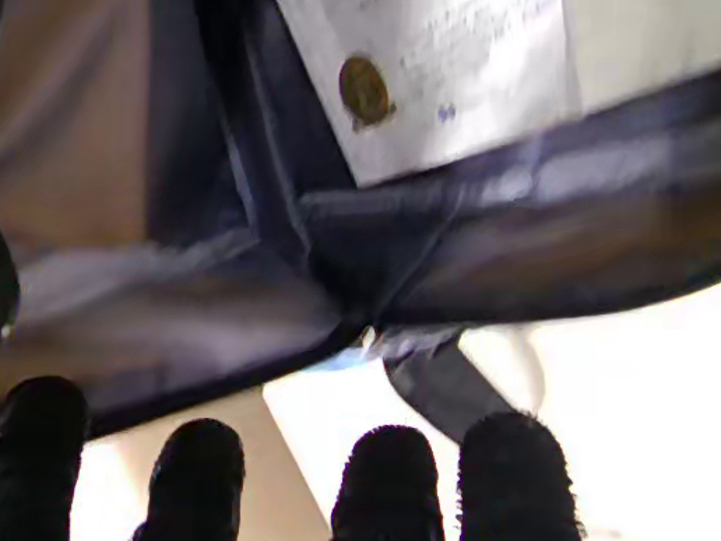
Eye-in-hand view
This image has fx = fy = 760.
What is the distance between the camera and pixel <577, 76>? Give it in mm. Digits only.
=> 217
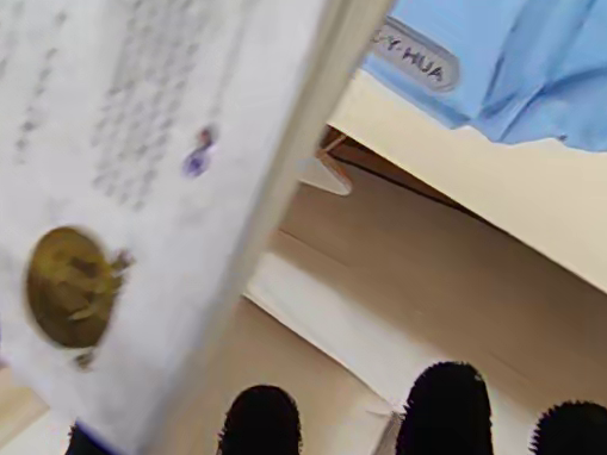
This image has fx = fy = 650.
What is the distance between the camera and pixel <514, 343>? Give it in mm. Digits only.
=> 549
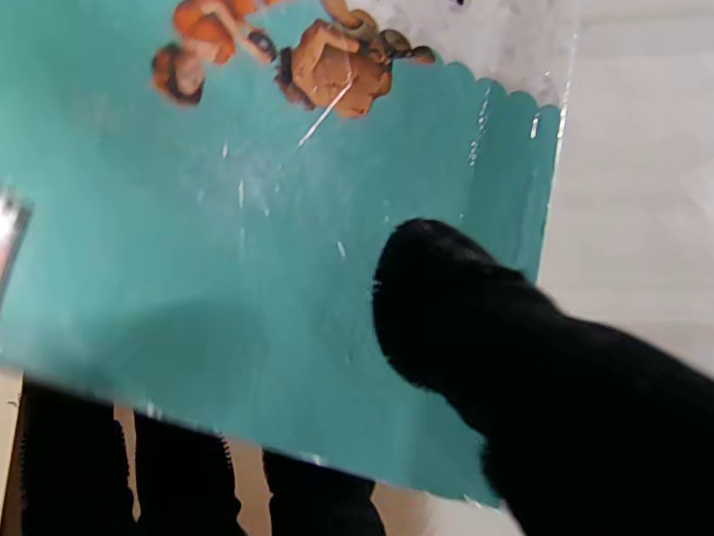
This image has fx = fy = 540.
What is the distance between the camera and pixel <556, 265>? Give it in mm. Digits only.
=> 576
